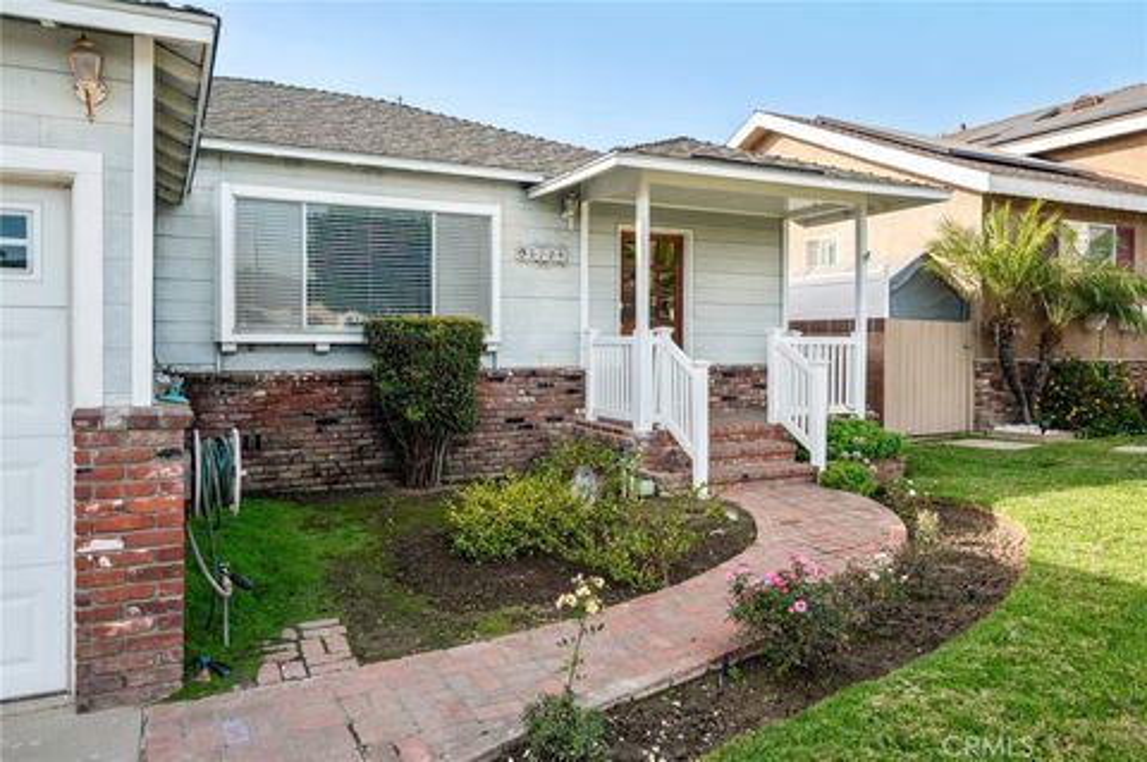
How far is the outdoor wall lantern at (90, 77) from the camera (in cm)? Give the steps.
Opposite edges: (80, 34), (94, 118)
Real span ≈ 37.2 cm
Span in the image = √((94 - 80)² + (118 - 34)²) = 85 px
Focal length ≈ 780 px
Distance from the camera = focal length × real span / span in the image = 780 × 37.2 / 85 = 341.4 cm
